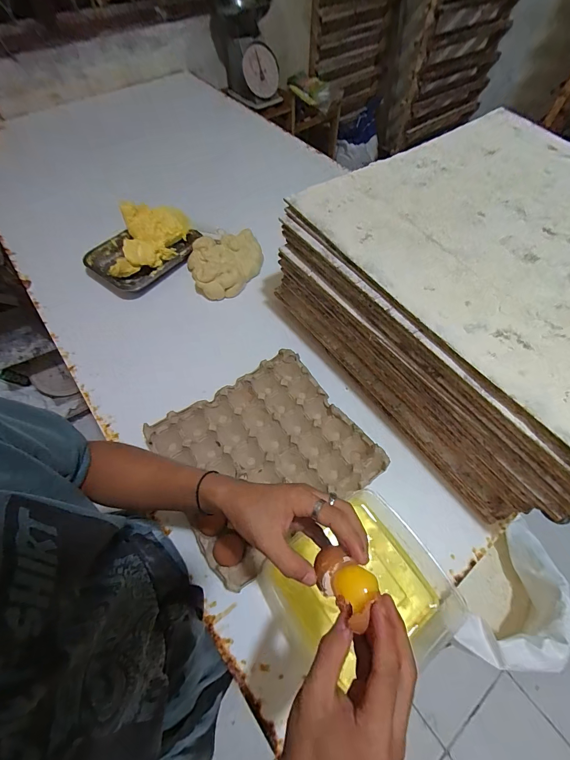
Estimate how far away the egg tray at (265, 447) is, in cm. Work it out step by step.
Opposite edges: (199, 551), (355, 423)
Actual span ≈ 34.9 cm
Span in pixels = sqrt((355 - 199)^2 + (551 - 423)^2) = 202 px
Focal length ≈ 320 px
Depth = focal length * actual span / span in pixels = 320 * 34.9 / 202 = 55.3 cm
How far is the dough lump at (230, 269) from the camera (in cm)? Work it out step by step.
Opposite edges: (187, 264), (262, 264)
Actual span ≈ 18.9 cm
Span in pixels = 262 - 187 = 75 px
Depth = focal length * actual span / span in pixels = 320 * 18.9 / 75 = 80.6 cm
